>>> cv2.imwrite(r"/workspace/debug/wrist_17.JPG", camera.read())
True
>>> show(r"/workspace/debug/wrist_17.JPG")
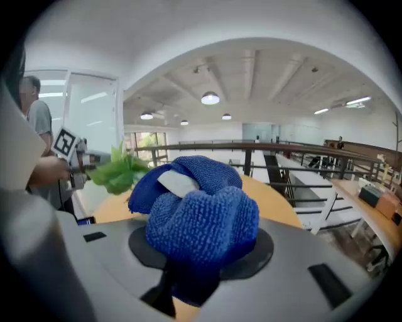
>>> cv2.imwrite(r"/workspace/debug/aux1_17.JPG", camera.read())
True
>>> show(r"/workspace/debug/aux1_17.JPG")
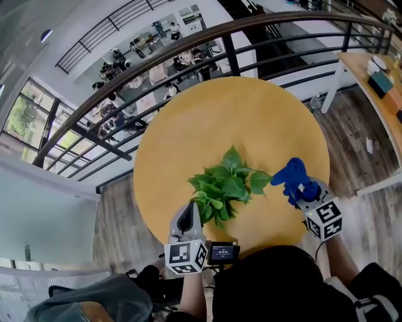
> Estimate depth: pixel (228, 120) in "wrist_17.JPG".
approx. 5.91 m
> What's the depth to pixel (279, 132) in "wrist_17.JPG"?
approx. 5.23 m
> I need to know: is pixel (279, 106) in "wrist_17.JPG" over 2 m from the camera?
yep
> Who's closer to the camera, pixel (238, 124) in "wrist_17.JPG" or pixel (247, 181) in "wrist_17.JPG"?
pixel (247, 181) in "wrist_17.JPG"
